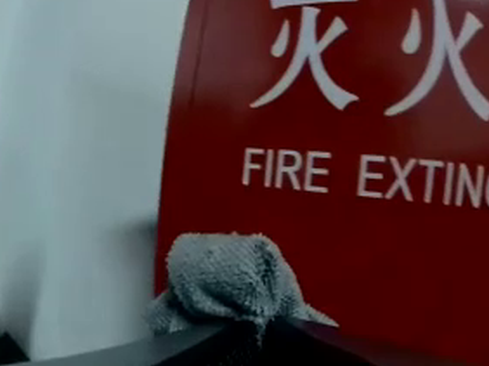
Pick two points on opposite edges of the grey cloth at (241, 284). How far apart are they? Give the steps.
Real size ≈ 3.5 cm
Endpoints: (240, 321), (243, 234)
Size in the image = √((243 − 240)² + (321 − 234)²) = 87 px
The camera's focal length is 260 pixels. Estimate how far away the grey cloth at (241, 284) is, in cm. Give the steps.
Distance = focal length × real size ÷ size in the image = 260 × 3.5 ÷ 87 = 10.5 cm
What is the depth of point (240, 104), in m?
0.123
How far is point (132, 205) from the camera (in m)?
0.327
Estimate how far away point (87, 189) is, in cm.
26.0
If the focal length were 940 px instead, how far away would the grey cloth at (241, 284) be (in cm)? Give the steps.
Distance = focal length × real size ÷ size in the image = 940 × 3.5 ÷ 87 = 37.8 cm
